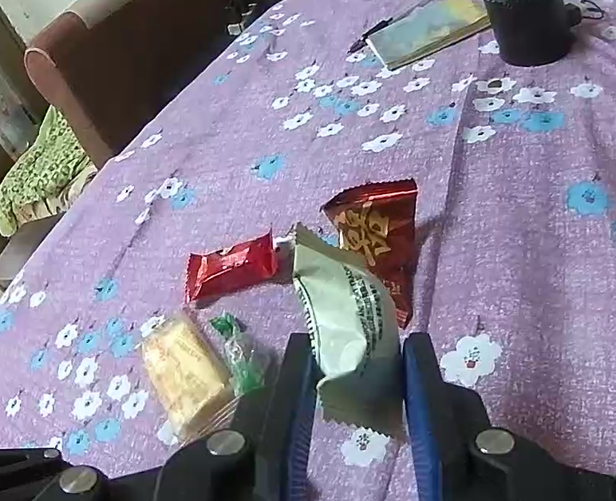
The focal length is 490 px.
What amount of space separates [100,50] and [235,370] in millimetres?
1344

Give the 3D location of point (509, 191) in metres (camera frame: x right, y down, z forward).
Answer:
(0.100, -0.029, 0.229)

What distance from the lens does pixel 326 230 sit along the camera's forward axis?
281 millimetres

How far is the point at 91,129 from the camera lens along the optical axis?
4.332 feet

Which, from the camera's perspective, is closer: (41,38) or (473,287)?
(473,287)

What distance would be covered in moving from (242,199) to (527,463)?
29.9cm

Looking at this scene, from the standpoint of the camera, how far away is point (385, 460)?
0.175 m

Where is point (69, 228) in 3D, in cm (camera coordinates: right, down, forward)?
(-24.4, -1.9, 45.9)

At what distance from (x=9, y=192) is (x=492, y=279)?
2.531 meters

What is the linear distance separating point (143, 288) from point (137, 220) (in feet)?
0.285

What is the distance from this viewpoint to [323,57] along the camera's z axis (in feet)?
1.513

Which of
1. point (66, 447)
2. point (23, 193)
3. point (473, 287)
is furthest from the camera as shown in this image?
point (23, 193)

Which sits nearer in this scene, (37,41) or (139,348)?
(139,348)

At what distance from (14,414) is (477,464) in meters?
0.357

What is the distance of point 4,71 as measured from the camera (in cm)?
271.9

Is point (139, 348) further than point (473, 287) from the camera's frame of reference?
Yes

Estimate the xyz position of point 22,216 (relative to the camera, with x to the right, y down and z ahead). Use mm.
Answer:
(-1403, -144, 2109)

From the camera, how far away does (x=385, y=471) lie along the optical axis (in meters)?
0.172

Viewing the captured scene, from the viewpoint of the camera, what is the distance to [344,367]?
0.356 ft

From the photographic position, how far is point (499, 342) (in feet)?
0.594

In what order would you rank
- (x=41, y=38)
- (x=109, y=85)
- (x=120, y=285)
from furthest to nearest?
1. (x=109, y=85)
2. (x=41, y=38)
3. (x=120, y=285)

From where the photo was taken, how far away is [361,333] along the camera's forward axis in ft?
0.366

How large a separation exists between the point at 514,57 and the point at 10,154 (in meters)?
3.358
